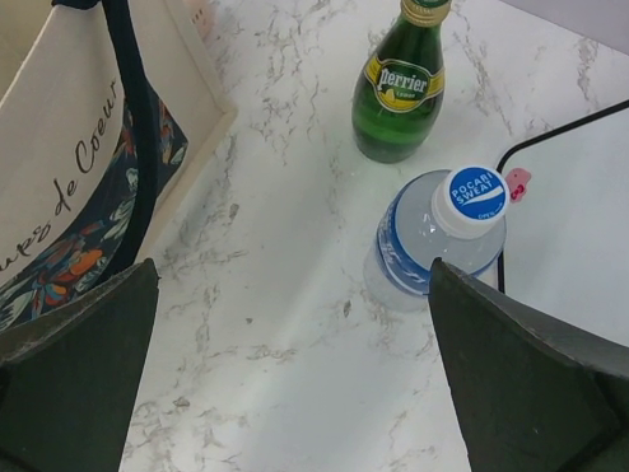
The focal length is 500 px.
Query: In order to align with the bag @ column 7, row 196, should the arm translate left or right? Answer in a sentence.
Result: I'm going with left.
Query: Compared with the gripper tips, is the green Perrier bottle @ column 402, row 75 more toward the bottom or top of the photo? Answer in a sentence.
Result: The green Perrier bottle @ column 402, row 75 is closer to the top edge than the gripper tips.
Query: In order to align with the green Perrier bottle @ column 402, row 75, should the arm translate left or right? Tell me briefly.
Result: Right, no doubt.
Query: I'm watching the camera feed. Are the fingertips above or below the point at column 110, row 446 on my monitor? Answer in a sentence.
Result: The fingertips appear above the point at column 110, row 446 in the image.
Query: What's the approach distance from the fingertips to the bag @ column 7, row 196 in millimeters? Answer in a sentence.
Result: The bag @ column 7, row 196 is 62 mm ahead.
